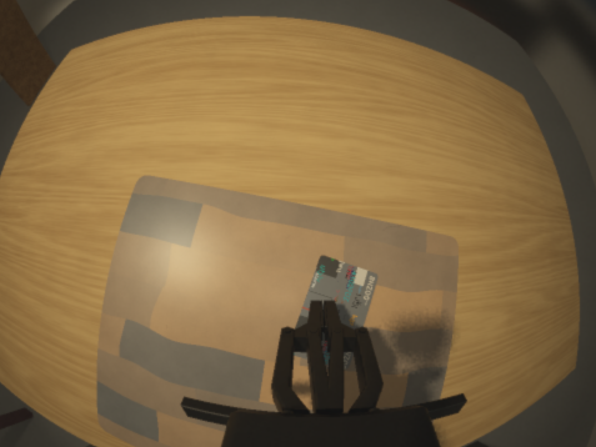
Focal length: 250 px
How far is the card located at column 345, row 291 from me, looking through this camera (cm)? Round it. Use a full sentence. The card located at column 345, row 291 has a depth from the camera of 19 cm.
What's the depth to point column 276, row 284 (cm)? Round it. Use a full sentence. The distance between the lens and point column 276, row 284 is 19 cm.
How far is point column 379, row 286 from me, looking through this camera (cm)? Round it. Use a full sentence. From where the picture was taken, point column 379, row 286 is about 20 cm away.
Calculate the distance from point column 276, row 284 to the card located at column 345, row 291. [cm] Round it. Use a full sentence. Point column 276, row 284 and the card located at column 345, row 291 sit about 6 cm from each other.
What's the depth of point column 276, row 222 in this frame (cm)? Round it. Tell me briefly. Point column 276, row 222 is at a depth of 21 cm.
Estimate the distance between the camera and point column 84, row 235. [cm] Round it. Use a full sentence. Point column 84, row 235 appears at a camera distance of 18 cm.
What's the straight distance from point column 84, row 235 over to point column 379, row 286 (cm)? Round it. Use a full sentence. Taking depth into account, point column 84, row 235 and point column 379, row 286 are 29 cm apart.
